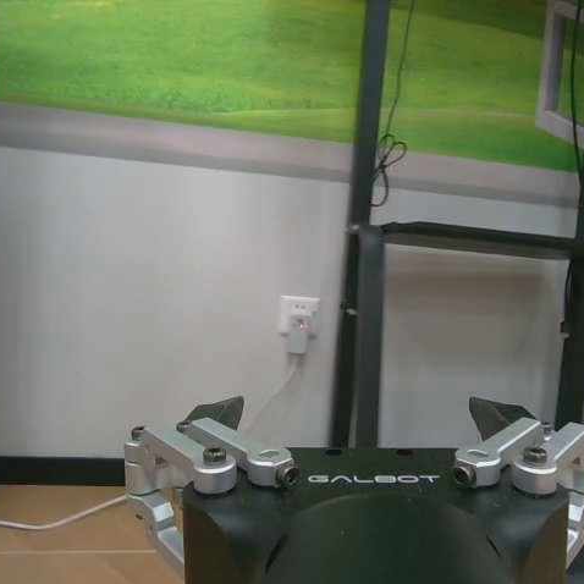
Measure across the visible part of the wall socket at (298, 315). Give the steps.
Actual span: about 8.1 cm
Opposite edges: (279, 314), (317, 316)
Span in the image = sqrt((317 - 279)^2 + (316 - 314)^2) = 38 px
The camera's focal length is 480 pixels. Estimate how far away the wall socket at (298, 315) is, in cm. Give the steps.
Distance = focal length * actual span / span in the image = 480 * 8.1 / 38 = 102.3 cm
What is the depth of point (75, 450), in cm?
99.3
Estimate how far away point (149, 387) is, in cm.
100.4
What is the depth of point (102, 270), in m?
0.970
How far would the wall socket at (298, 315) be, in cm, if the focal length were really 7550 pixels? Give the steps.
Distance = focal length * actual span / span in the image = 7550 * 8.1 / 38 = 1609.3 cm
